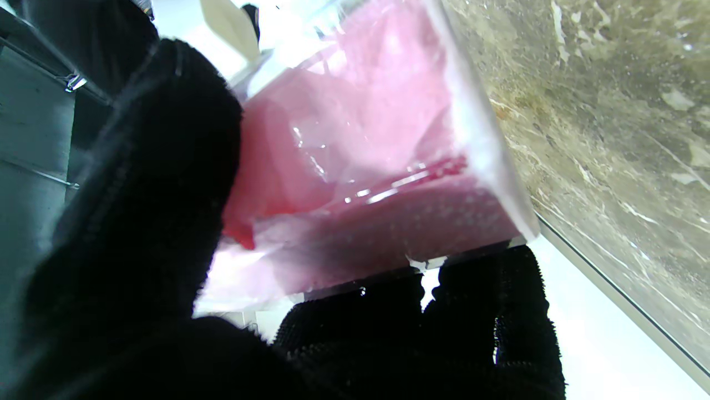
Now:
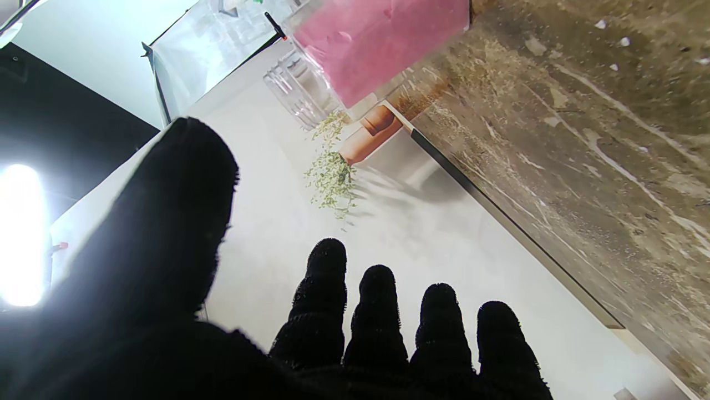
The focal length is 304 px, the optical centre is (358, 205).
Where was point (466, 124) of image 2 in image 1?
[550, 163]
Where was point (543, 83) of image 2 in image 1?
[679, 138]
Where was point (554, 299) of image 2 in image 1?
[644, 356]
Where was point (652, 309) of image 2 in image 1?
out of view
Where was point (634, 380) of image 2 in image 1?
out of view
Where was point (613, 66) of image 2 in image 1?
out of view
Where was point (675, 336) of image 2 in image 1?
out of view
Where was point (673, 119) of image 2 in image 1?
out of view
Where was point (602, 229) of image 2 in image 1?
out of view
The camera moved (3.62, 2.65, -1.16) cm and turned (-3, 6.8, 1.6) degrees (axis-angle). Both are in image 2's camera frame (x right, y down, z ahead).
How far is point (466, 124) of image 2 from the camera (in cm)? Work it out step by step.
Same point in image 1: (550, 163)
Lens distortion: small
With the camera's turn undone = (550, 163) rotated by (3, -6.8, -1.6) degrees = (503, 145)
Parallax in x = 503 - 466 = 37 px
Pixels from centre = 503 - 358 = 145 px
Depth = (focal length * move right - pixels from centre * move ahead) / parallax = (304 * 3.62 - 145 * (-1.16)) / 37 = (1100.48 - (-168.2)) / 37 = 1268.68 / 37 = 34.3 cm
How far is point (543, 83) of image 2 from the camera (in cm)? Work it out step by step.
Same point in image 1: (679, 138)
Lens distortion: too large to triangulate
Depth: about 18.7 cm
